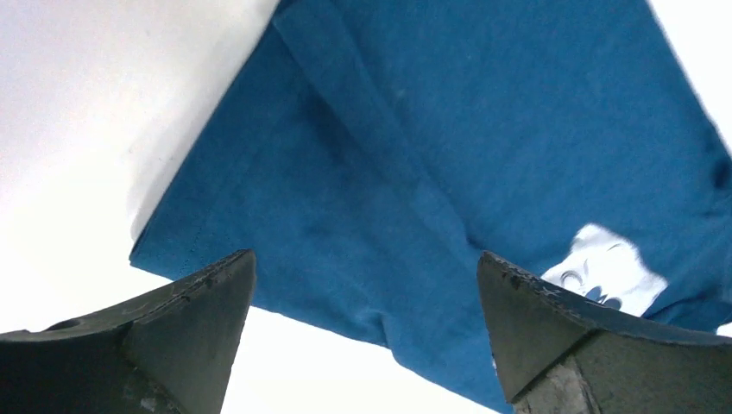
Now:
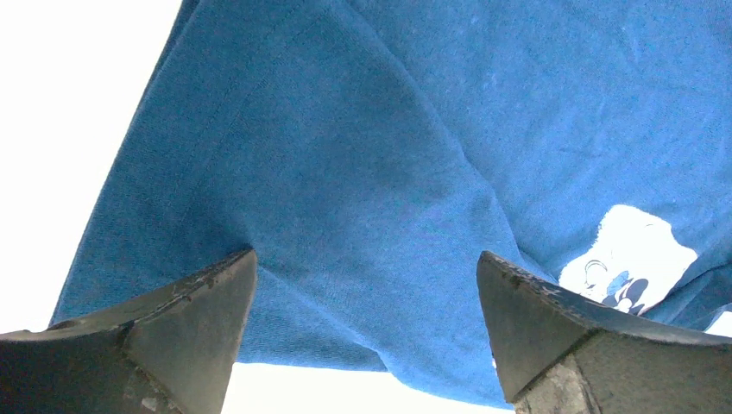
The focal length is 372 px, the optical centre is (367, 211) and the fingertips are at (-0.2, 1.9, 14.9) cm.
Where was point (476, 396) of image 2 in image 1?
[457, 383]
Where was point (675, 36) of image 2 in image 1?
[633, 84]
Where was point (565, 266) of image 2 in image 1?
[543, 273]
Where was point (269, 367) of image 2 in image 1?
[285, 319]
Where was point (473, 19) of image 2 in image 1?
[469, 56]
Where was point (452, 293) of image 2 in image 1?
[441, 280]
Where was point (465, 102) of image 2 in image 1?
[461, 118]
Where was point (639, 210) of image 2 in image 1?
[610, 229]
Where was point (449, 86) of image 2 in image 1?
[447, 106]
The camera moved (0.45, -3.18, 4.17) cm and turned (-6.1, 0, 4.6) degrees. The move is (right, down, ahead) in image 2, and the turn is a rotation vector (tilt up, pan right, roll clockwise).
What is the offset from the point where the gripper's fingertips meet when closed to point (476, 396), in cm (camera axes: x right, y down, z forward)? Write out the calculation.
Same point in image 1: (457, 383)
Lens distortion: small
Corrected for the turn = (457, 383) rotated by (6.1, 0, -4.6) degrees = (465, 330)
Parallax in y = 330 - 396 = -66 px
Pixels from centre = 330 - 211 = 119 px
Depth = (focal length * move down - pixels from centre * move ahead) / parallax = (372 * (-3.18) - 119 * 4.17) / (-66) = (-1182.96 - 496.23) / (-66) = -1679.19 / (-66) = 25.4 cm
Right of the camera = (x - centre x) * depth / focal length = (476 - 367) * 25.4 / 372 = 7.4 cm
Down from the camera = (y - centre y) * depth / focal length = (396 - 211) * 25.4 / 372 = 12.6 cm
Offset = (right, down, depth) - fingertips = (7.4, 12.6, 25.4) - (-0.2, 1.9, 14.9) = (7.6, 10.7, 10.5) cm
Between the fingers? no
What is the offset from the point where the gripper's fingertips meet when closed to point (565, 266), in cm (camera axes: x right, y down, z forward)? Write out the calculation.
Same point in image 1: (543, 273)
Lens distortion: small
Corrected for the turn = (543, 273) rotated by (6.1, 0, -4.6) degrees = (544, 219)
Parallax in y = 219 - 266 = -47 px
Pixels from centre = 219 - 211 = 8 px
Depth = (focal length * move down - pixels from centre * move ahead) / parallax = (372 * (-3.18) - 8 * 4.17) / (-47) = (-1182.96 - 33.36) / (-47) = -1216.32 / (-47) = 25.9 cm
Right of the camera = (x - centre x) * depth / focal length = (565 - 367) * 25.9 / 372 = 13.8 cm
Down from the camera = (y - centre y) * depth / focal length = (266 - 211) * 25.9 / 372 = 3.8 cm
Offset = (right, down, depth) - fingertips = (13.8, 3.8, 25.9) - (-0.2, 1.9, 14.9) = (14.0, 1.9, 11.0) cm
Between the fingers? no
